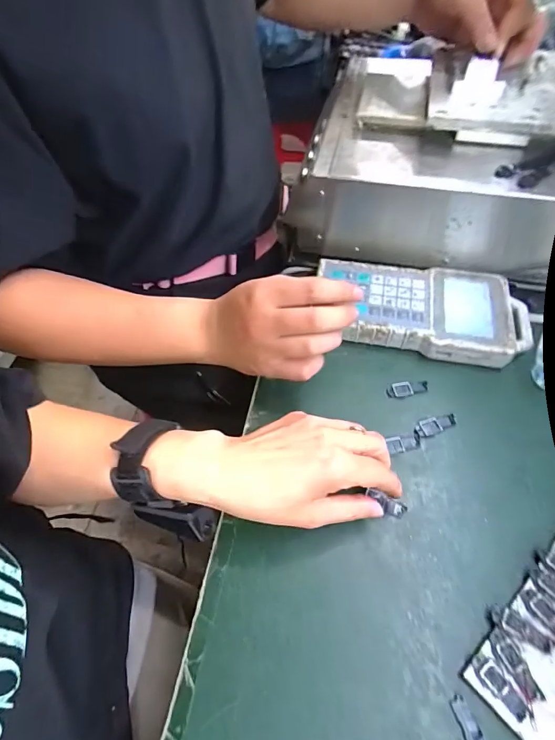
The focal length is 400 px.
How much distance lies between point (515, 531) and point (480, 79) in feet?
1.39

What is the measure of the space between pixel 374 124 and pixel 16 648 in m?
0.53

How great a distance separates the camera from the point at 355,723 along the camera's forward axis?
257mm

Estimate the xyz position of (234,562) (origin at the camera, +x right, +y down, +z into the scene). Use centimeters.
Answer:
(-3.4, 15.0, 31.1)

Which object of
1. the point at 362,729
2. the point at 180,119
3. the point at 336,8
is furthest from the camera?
the point at 336,8

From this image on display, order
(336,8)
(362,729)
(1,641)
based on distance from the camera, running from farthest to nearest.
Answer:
(336,8) > (362,729) > (1,641)

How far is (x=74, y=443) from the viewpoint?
29.8 cm

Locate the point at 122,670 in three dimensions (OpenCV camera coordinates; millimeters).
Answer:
(-140, 270, 358)

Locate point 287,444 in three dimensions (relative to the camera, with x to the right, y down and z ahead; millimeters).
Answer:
(7, 52, 276)

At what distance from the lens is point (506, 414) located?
1.203 ft

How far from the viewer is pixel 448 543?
314 millimetres

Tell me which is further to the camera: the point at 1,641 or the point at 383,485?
the point at 383,485

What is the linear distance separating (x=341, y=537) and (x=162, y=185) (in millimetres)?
375

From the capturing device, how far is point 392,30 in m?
0.85

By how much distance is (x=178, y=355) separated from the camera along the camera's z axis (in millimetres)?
405

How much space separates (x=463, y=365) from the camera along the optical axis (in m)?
0.41

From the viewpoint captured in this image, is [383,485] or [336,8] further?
[336,8]

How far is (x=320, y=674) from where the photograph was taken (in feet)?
0.89

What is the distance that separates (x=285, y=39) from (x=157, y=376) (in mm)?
970

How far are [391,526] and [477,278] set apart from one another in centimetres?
28.7

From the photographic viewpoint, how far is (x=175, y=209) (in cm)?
44.0

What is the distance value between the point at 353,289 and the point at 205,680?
310 mm

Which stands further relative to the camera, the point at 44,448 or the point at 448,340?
the point at 448,340
